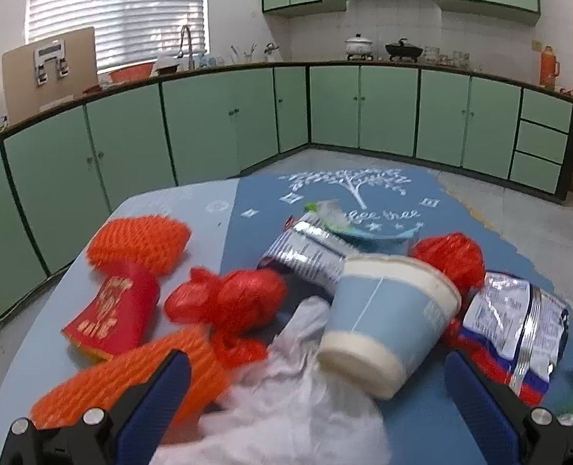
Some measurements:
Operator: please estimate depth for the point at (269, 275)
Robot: About 0.2 meters
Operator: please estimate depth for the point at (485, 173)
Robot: About 1.9 meters
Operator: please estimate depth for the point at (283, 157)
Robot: About 2.5 meters
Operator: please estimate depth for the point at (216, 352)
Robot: About 0.2 meters
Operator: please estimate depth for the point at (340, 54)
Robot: About 2.6 meters
